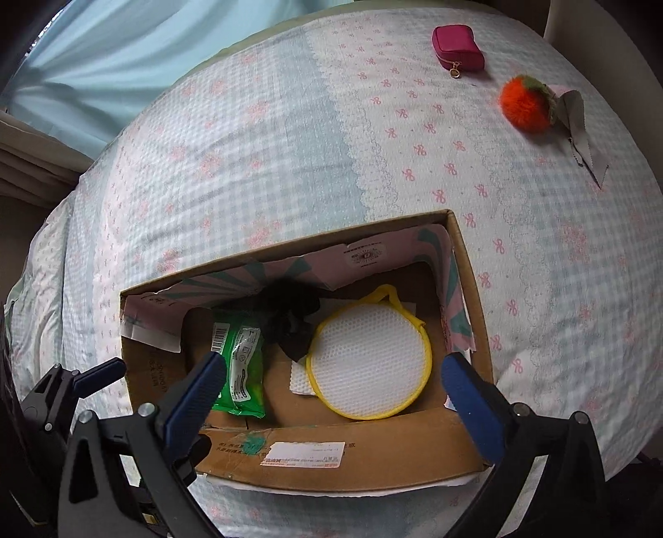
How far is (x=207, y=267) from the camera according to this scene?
0.592ft

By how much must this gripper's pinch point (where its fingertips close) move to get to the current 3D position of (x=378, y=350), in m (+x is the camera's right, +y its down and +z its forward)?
(0.038, 0.021, 0.078)

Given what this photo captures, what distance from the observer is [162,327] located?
0.815 feet

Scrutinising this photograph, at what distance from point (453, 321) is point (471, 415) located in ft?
0.33

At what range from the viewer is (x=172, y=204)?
33.2cm

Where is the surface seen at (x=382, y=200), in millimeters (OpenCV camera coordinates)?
(52, -85, 251)

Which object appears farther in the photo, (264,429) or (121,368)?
(264,429)

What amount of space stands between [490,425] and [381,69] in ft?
1.35

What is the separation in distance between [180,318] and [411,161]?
0.33m

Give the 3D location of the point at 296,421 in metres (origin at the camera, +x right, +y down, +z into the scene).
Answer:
(-0.038, 0.147, 0.238)

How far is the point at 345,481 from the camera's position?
13.1 cm

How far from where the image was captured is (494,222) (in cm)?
21.5

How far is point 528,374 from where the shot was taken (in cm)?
18.4

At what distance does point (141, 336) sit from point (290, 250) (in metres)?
0.21

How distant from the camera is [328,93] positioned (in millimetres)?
283

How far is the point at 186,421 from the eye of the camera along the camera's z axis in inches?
2.84

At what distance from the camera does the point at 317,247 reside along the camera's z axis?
162mm

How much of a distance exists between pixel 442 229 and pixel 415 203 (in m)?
0.11

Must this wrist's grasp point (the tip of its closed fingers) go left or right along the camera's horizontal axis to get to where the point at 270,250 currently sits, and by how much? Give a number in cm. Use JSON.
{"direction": "left", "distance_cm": 4.2}

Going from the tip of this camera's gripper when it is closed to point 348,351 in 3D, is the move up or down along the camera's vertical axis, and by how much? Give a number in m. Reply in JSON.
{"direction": "down", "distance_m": 0.023}

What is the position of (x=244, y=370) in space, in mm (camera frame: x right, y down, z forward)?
(-88, 88, 233)

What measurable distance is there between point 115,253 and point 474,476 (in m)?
0.62

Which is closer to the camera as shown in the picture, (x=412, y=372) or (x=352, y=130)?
(x=412, y=372)

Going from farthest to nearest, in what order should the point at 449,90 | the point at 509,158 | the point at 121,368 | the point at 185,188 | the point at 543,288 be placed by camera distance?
the point at 185,188, the point at 449,90, the point at 509,158, the point at 543,288, the point at 121,368

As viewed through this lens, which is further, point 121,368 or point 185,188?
point 185,188

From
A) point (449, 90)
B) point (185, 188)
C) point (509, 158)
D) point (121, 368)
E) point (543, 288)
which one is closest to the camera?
point (121, 368)

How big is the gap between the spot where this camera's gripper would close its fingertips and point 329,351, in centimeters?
9.4
